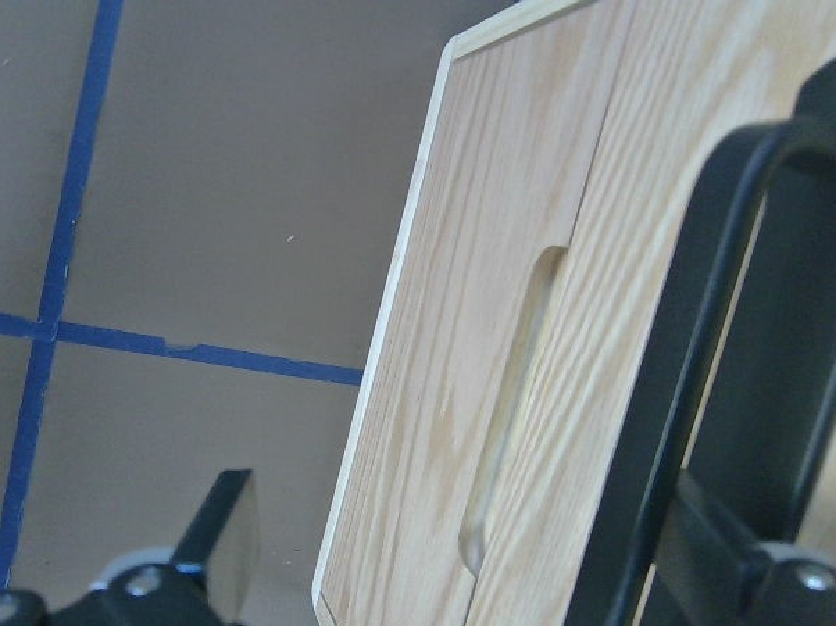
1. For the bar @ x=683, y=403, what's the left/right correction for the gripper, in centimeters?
4.3 right
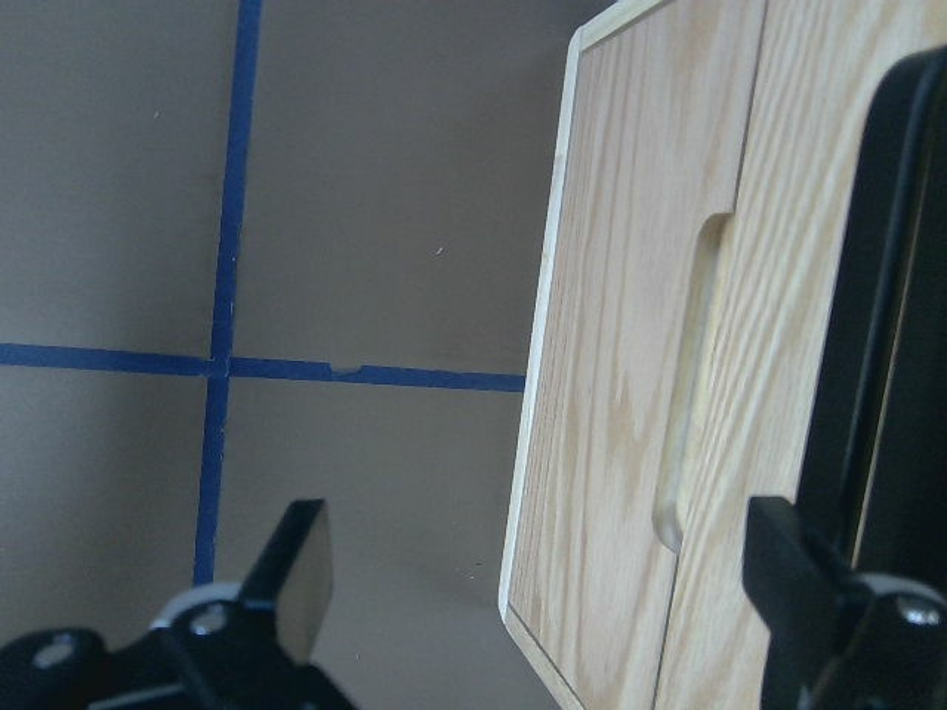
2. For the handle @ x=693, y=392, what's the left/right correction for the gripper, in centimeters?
5.9 right
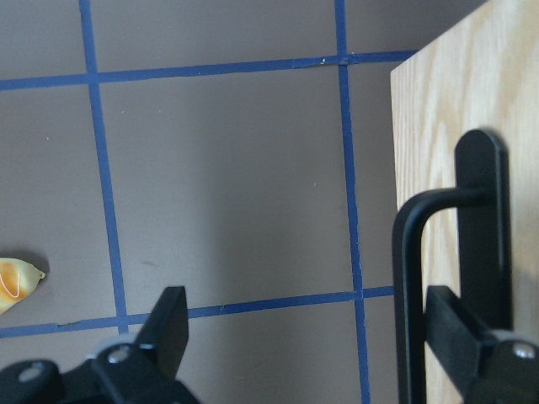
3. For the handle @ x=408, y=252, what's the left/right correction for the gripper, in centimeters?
3.7 right
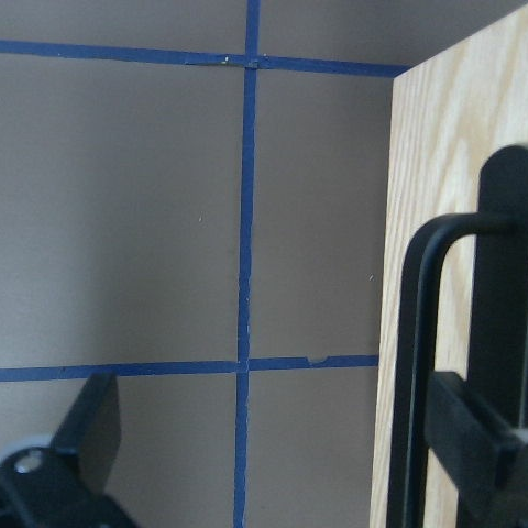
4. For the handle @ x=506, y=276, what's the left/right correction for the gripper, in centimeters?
9.6 right
